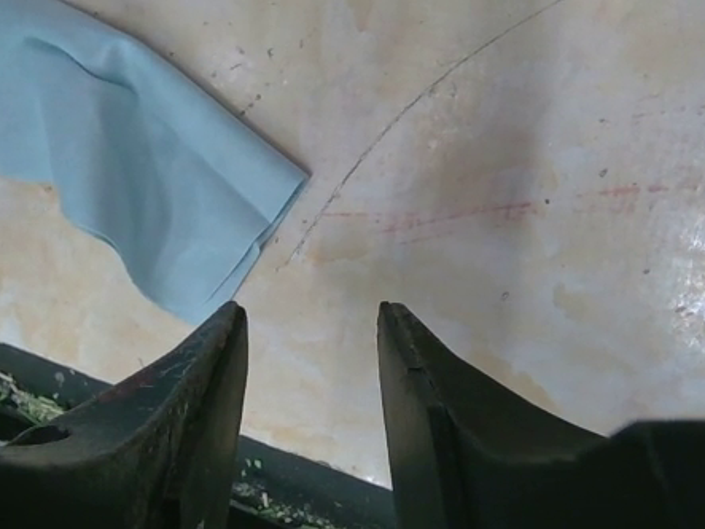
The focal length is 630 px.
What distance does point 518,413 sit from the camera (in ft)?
0.277

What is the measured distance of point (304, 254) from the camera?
183mm

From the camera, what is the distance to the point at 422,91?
0.161 metres

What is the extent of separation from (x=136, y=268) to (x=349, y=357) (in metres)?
0.071

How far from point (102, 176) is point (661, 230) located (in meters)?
0.154

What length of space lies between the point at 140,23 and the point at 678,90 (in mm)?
148

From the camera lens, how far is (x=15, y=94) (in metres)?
0.201

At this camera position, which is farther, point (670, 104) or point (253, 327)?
point (253, 327)

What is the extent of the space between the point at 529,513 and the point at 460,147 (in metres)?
0.122

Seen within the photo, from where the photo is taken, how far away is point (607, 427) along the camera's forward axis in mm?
168

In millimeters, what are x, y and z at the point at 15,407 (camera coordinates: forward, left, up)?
(259, 142, -60)

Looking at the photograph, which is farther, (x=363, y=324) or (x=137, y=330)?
(x=137, y=330)

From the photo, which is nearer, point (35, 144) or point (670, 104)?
point (670, 104)

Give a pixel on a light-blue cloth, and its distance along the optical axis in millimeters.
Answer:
(116, 144), 185 millimeters

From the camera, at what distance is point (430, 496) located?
83 mm

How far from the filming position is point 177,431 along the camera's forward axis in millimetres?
78

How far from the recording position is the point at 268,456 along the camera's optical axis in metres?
0.224

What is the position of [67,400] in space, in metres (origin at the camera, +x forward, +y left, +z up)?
(0.250, 0.115, -0.055)
